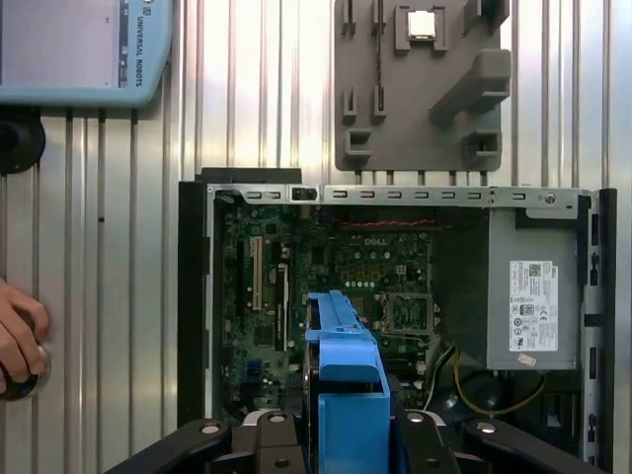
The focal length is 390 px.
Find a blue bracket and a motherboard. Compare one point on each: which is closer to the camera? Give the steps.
Blue bracket: pixel (354, 420), depth ≈ 11.9 cm
Motherboard: pixel (286, 252), depth ≈ 40.6 cm
Compare the depths: 11.9 < 40.6
Answer: blue bracket
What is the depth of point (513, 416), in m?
0.46
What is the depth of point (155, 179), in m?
0.49
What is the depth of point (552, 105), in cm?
49.7
